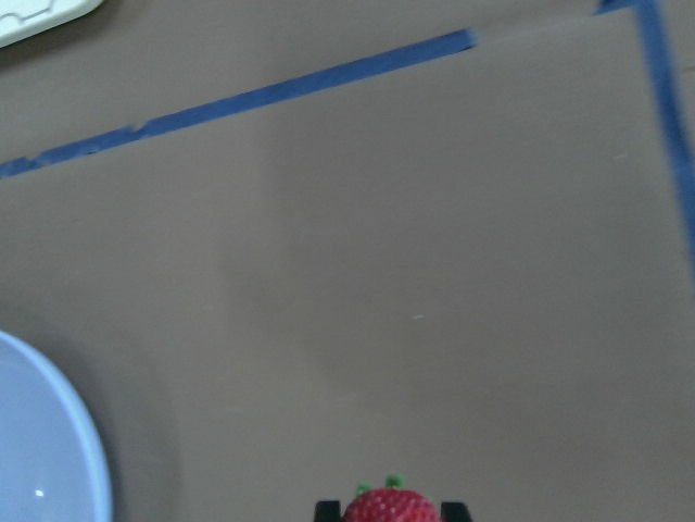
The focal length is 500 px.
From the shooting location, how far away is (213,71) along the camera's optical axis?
27.8 centimetres

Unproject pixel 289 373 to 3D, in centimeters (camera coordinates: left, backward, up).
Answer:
(3.0, -25.9, -5.9)

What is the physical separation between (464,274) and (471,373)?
0.046 m

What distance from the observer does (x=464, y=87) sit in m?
0.237

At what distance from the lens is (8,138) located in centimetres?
32.3

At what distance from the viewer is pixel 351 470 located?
247 millimetres

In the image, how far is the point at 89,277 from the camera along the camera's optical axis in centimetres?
29.9

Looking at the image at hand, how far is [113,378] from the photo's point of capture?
0.290 meters

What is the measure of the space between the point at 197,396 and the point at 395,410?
110 millimetres

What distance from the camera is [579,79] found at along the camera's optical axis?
0.222 m

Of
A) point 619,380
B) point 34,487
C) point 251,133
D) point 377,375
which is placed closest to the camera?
point 619,380

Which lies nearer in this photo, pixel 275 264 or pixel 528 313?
pixel 528 313

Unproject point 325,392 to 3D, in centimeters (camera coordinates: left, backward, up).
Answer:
(1.1, -25.3, -6.7)

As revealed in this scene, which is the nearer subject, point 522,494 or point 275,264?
point 522,494

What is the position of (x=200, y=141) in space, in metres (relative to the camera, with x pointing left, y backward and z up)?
(0.082, -0.279, 0.065)

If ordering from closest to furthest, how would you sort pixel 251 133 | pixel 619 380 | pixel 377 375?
1. pixel 619 380
2. pixel 377 375
3. pixel 251 133

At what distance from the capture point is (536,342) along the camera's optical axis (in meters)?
0.224

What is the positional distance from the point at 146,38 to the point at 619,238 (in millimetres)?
275

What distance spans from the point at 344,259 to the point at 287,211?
4.0 cm

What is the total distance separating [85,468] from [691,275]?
318 millimetres

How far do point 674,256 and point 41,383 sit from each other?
0.334 m

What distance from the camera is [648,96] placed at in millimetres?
214

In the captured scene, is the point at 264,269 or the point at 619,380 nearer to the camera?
the point at 619,380
